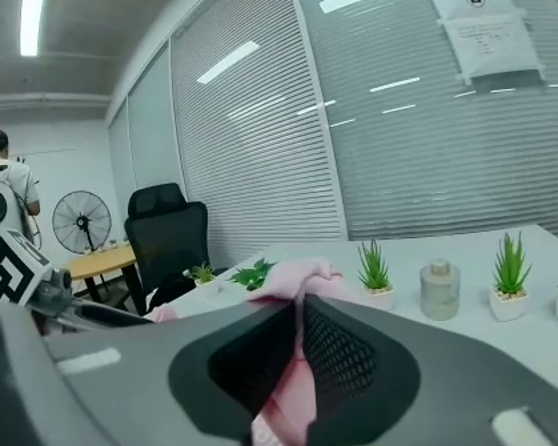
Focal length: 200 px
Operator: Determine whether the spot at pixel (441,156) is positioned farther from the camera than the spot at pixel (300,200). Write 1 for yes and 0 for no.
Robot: 0
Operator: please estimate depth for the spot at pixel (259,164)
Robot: ~96.0 centimeters
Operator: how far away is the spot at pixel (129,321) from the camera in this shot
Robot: ~21.8 centimeters
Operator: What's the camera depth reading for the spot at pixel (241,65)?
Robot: ~86.1 centimeters
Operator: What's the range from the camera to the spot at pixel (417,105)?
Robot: ~51.8 centimeters
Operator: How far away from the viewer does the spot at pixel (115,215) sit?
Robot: ~276.0 centimeters
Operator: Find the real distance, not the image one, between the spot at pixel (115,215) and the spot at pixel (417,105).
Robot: ~378.8 centimeters
